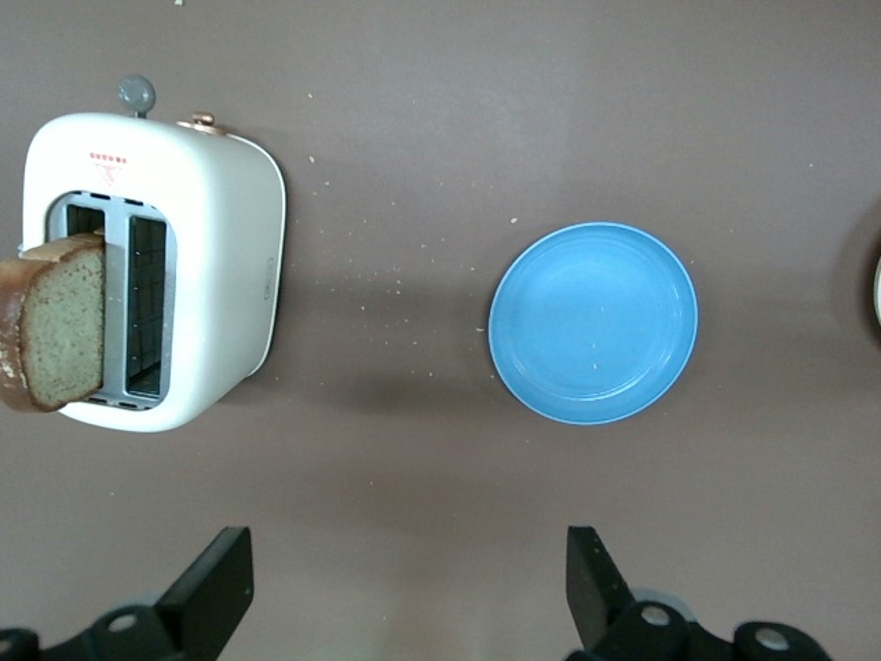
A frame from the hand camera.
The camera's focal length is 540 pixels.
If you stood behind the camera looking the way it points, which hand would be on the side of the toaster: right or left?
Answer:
left
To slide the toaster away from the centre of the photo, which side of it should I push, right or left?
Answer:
right
